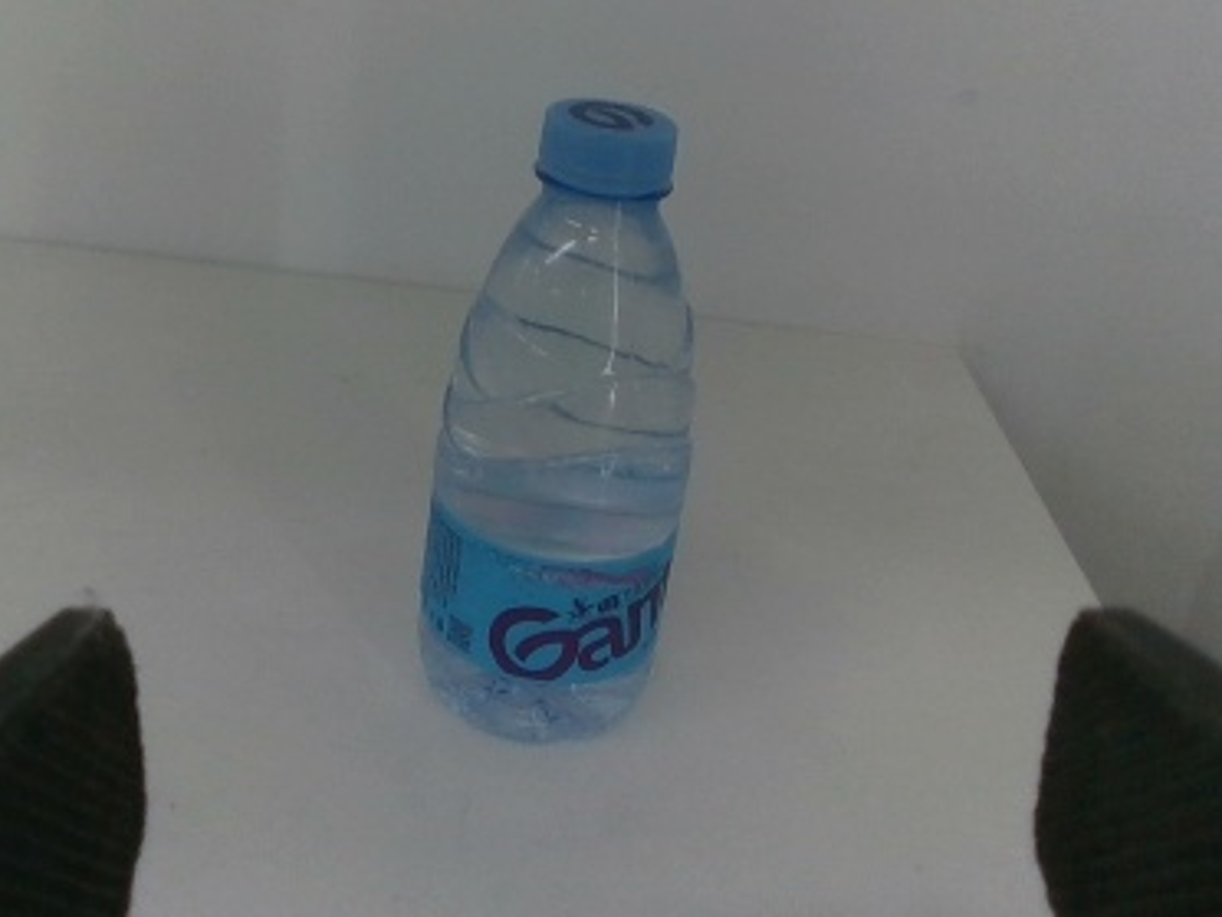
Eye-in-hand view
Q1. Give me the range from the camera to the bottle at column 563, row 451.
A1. Roughly 35.3 cm.

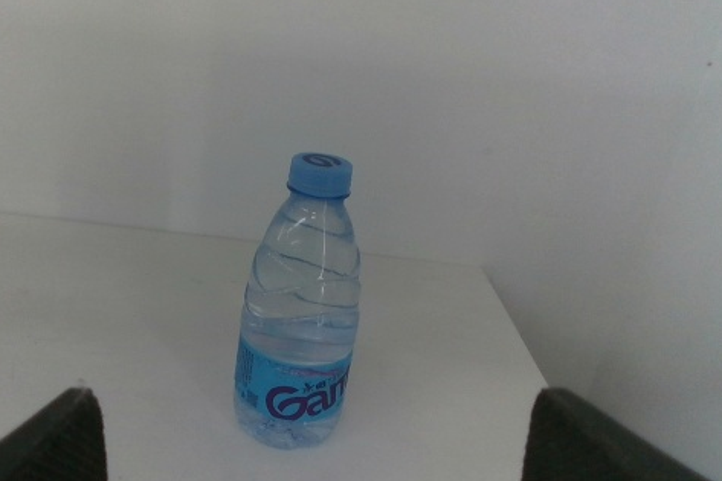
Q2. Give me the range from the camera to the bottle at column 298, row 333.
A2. Roughly 35.7 cm.

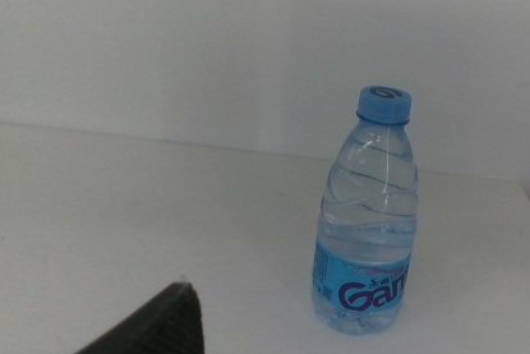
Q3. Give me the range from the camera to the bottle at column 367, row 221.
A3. Roughly 35.4 cm.

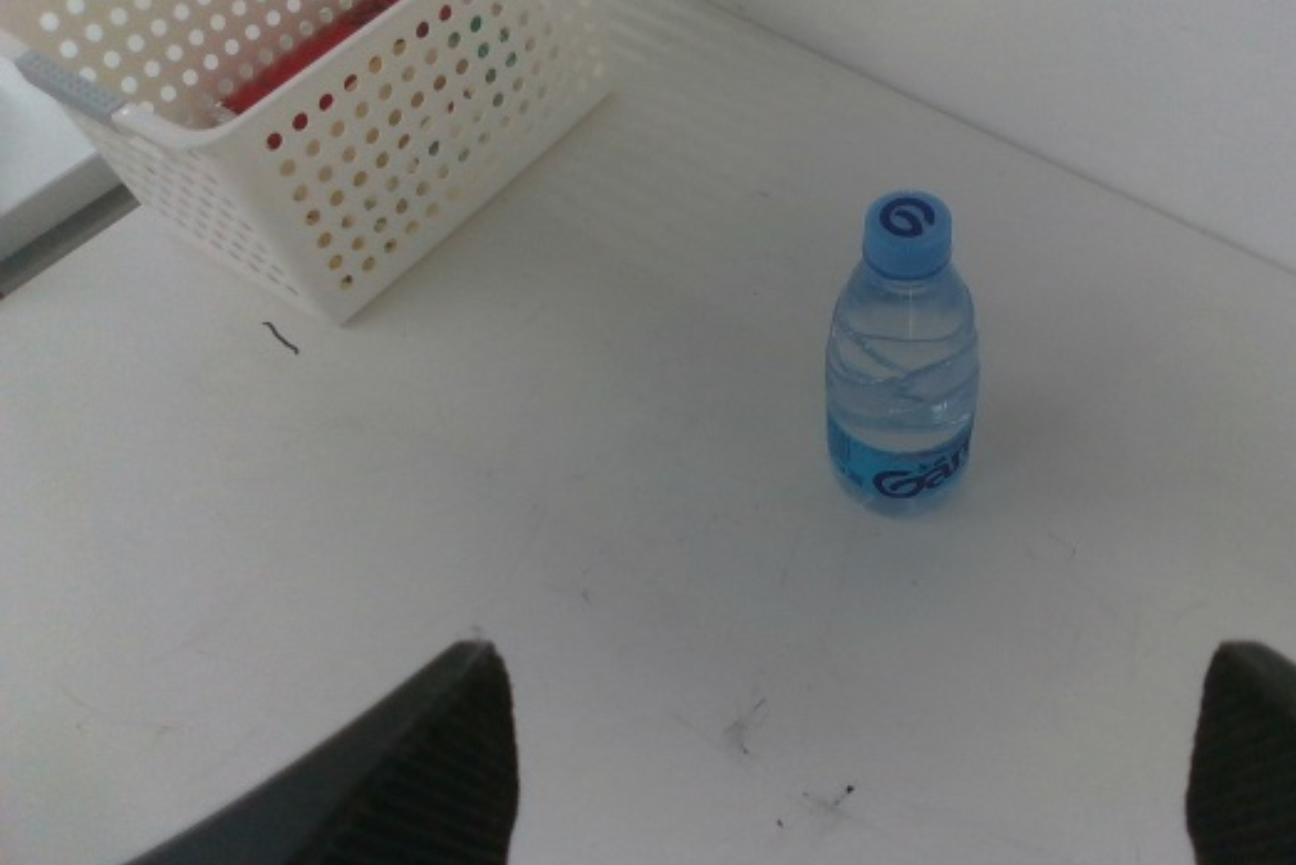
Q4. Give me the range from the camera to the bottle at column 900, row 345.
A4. Roughly 42.6 cm.

